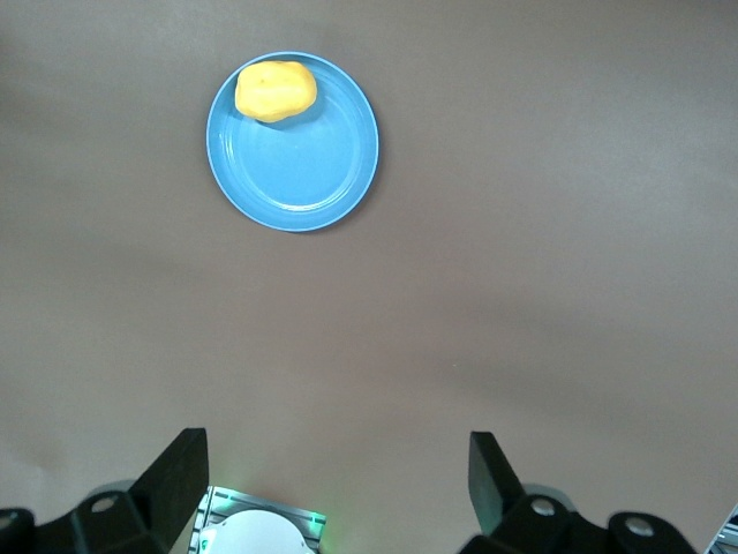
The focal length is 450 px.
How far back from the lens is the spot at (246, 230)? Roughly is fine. Roughly 0.57 metres
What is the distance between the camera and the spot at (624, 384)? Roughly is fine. Roughly 0.61 metres
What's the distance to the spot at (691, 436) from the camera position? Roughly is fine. Roughly 0.63 metres
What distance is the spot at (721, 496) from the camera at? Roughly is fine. Roughly 0.65 metres
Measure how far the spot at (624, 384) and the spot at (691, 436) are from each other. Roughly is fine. Roughly 0.13 metres
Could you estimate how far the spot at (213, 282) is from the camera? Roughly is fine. Roughly 0.59 metres
